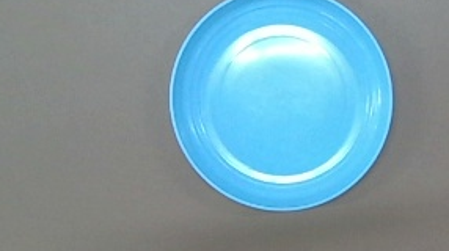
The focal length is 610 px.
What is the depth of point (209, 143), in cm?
55.6
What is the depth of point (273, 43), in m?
0.546
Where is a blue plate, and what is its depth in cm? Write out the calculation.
Position in the image: (281, 83)
Edge pixels: (170, 98), (391, 98)
Size in the image = 391 − 170 = 221 px
Physical size ≈ 19.7 cm
Depth = focal length × physical size ÷ size in the image = 610 × 19.7 ÷ 221 = 54.4 cm
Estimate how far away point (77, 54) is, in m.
0.555
